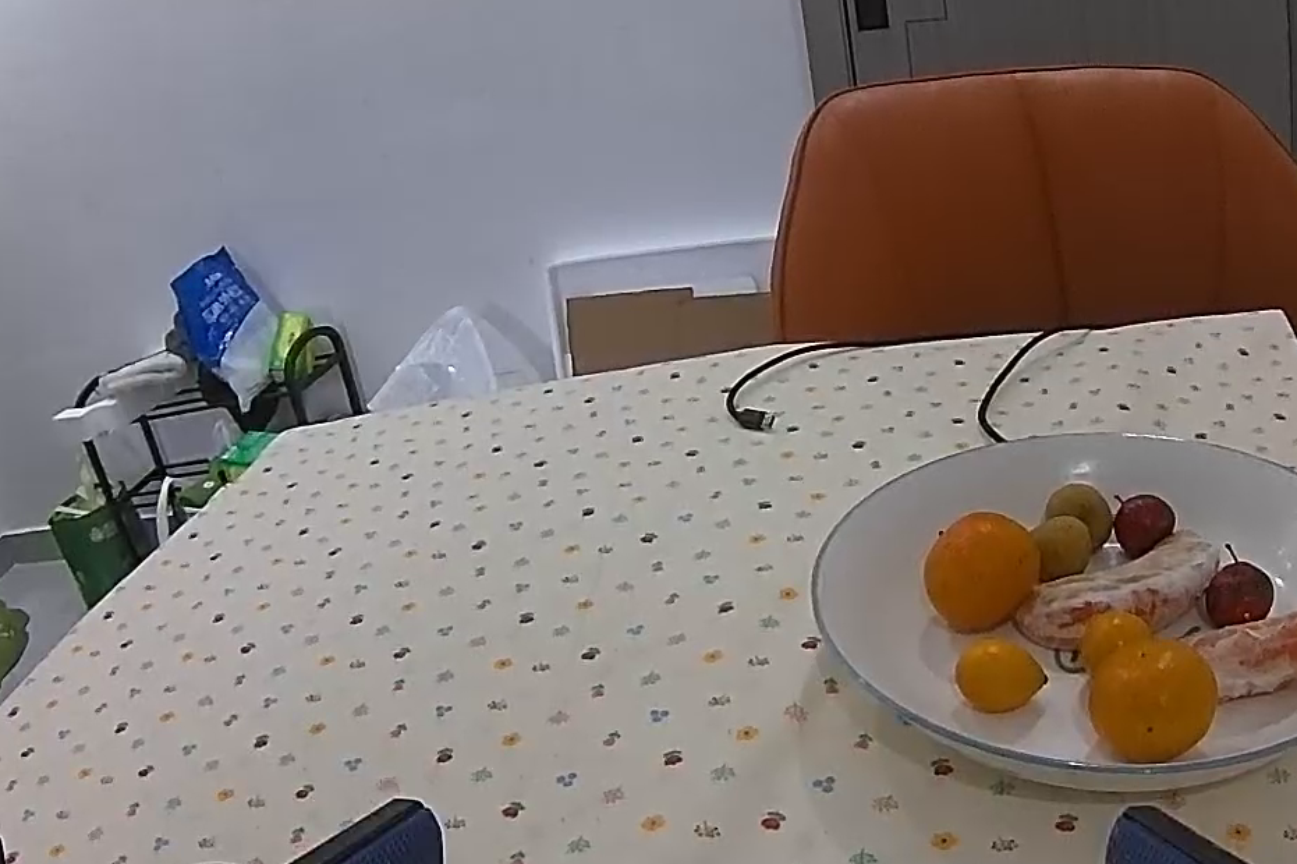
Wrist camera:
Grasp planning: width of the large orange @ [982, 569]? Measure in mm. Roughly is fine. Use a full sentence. The large orange @ [982, 569] measures 43 millimetres across.
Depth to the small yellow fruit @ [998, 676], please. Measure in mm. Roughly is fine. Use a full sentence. The camera is separated from the small yellow fruit @ [998, 676] by 328 millimetres.
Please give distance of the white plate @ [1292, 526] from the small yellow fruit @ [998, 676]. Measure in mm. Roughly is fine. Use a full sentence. A string stretched from the white plate @ [1292, 526] to the small yellow fruit @ [998, 676] would measure 143 millimetres.
